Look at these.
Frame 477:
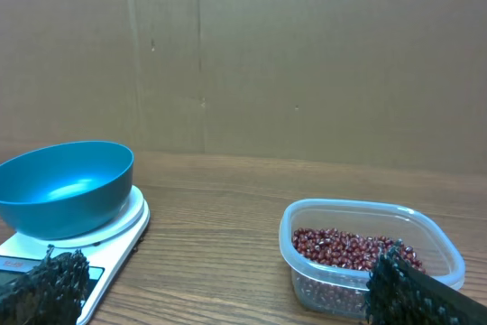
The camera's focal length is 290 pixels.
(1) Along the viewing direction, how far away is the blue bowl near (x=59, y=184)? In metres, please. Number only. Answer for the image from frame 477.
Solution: 0.42
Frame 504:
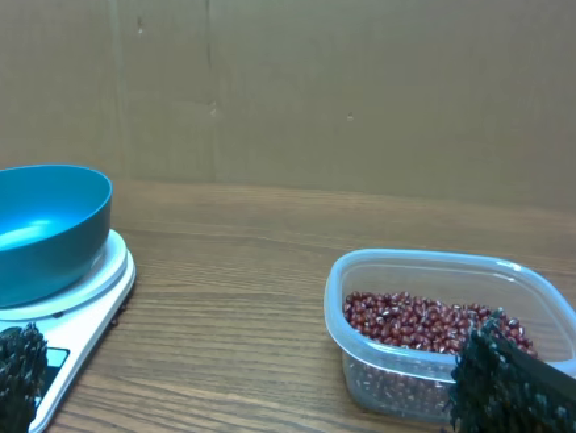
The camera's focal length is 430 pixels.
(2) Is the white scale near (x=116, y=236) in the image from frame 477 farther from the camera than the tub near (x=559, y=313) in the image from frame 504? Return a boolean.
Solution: True
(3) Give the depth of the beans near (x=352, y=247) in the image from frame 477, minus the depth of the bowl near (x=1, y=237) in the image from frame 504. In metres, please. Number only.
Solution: -0.10
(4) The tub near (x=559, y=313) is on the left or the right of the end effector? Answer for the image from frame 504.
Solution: right
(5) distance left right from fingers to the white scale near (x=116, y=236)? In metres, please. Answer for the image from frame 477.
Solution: left: 0.14
